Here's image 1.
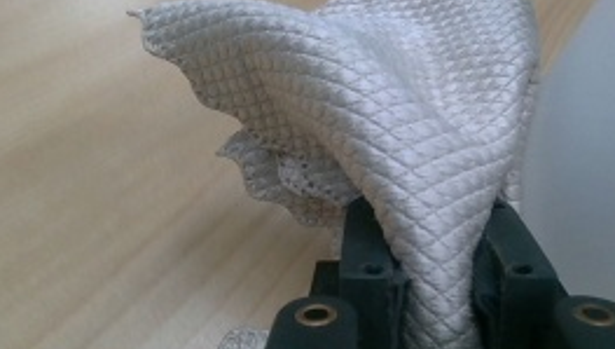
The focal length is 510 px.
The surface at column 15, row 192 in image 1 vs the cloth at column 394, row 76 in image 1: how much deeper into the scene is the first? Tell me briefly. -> Roughly 3.2 inches farther from the camera.
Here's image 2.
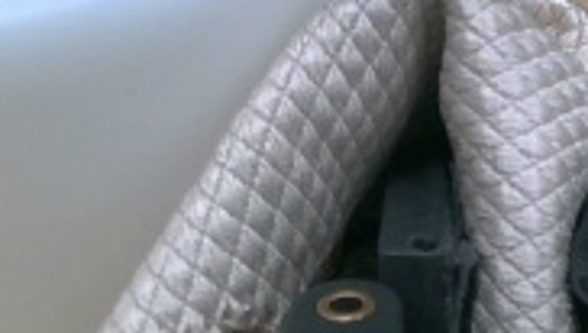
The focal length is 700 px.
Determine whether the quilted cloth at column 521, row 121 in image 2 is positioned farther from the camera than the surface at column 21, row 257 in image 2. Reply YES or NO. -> NO
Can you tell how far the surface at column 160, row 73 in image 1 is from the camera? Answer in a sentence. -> It's about 8.1 inches away.
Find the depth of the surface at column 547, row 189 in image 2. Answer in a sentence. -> The camera is 2.9 inches from the surface at column 547, row 189 in image 2.
